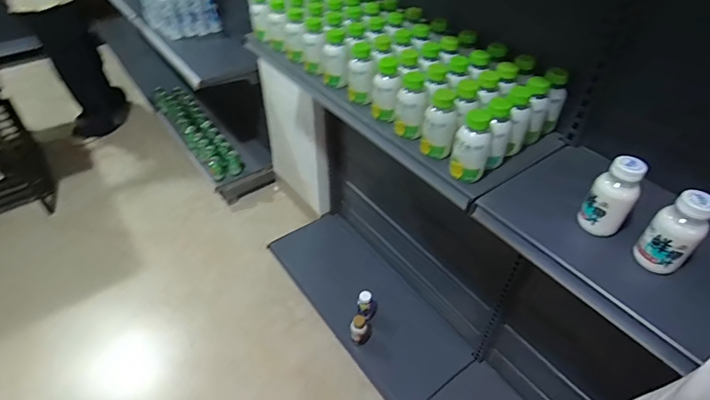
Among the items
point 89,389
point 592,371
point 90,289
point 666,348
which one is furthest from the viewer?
point 90,289

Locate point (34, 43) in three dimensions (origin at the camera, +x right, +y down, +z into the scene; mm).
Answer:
(-1687, -826, 2226)

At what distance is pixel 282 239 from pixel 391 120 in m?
1.120

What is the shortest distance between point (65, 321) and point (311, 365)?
3.225 ft

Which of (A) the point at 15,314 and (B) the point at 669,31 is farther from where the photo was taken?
(A) the point at 15,314

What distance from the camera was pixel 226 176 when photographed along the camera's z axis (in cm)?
215.5

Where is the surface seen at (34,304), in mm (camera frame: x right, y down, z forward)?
(-1270, 416, 1676)

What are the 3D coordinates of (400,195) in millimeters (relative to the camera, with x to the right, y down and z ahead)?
(163, -17, 1511)

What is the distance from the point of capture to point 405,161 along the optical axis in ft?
2.759

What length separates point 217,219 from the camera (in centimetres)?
203.0

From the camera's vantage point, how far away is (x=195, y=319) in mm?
1693

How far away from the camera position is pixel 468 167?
0.736 metres

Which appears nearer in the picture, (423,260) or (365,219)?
(423,260)

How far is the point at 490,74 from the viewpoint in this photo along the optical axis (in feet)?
2.776

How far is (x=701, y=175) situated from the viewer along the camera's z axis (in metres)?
0.821

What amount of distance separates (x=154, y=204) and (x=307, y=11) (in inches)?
52.16

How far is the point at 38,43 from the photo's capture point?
87.90 inches

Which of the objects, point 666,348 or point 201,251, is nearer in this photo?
point 666,348

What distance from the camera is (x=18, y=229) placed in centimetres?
196.9

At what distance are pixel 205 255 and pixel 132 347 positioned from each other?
0.444 m

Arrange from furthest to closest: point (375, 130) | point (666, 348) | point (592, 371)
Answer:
1. point (592, 371)
2. point (375, 130)
3. point (666, 348)

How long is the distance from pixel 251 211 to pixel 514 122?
158.9cm

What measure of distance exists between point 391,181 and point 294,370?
2.627ft
